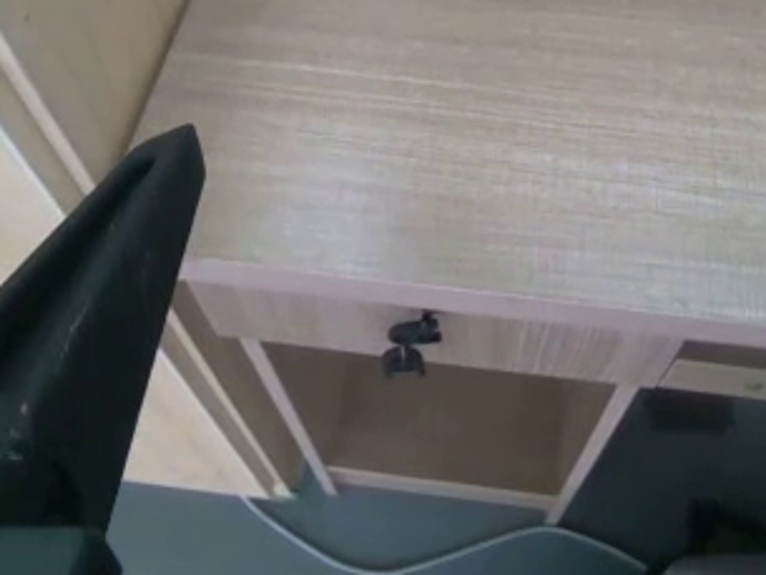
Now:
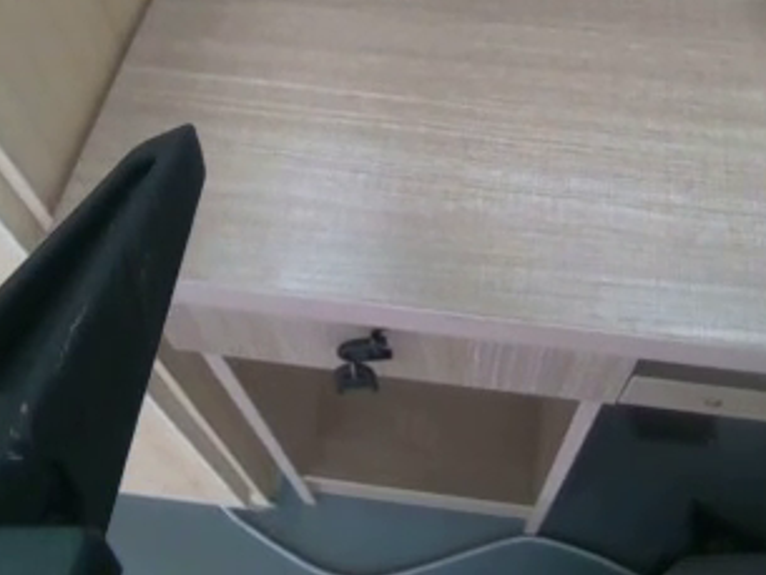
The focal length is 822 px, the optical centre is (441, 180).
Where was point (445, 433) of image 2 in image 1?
[468, 423]
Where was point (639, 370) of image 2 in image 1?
[683, 352]
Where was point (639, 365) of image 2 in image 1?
[684, 347]
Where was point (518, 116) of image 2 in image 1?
[565, 102]
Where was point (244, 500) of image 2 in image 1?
[268, 491]
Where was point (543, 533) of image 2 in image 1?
[563, 524]
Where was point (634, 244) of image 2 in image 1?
[684, 227]
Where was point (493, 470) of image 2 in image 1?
[514, 461]
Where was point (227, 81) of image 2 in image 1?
[274, 67]
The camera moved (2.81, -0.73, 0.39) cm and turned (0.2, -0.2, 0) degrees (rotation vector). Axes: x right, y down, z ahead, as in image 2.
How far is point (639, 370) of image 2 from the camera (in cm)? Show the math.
Match in image 1: (683, 352)
Lens distortion: small
Corrected for the turn = (683, 352) rotated by (-0.2, 0.2, 0) degrees = (686, 355)
Parallax in x = 686 - 639 = 47 px
Pixels from centre = 686 - 441 = 245 px
Depth = (focal length * move right - pixels from centre * move ahead) / parallax = (822 * 2.81 - 245 * 0.39) / 47 = (2309.82 - 95.55) / 47 = 2214.27 / 47 = 47.1 cm
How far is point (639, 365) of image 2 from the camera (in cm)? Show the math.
Match in image 1: (684, 347)
Lens distortion: small
Corrected for the turn = (684, 347) rotated by (-0.2, 0.2, 0) degrees = (687, 350)
Parallax in x = 687 - 639 = 48 px
Pixels from centre = 687 - 441 = 246 px
Depth = (focal length * move right - pixels from centre * move ahead) / parallax = (822 * 2.81 - 246 * 0.39) / 48 = (2309.82 - 95.94) / 48 = 2213.88 / 48 = 46.1 cm
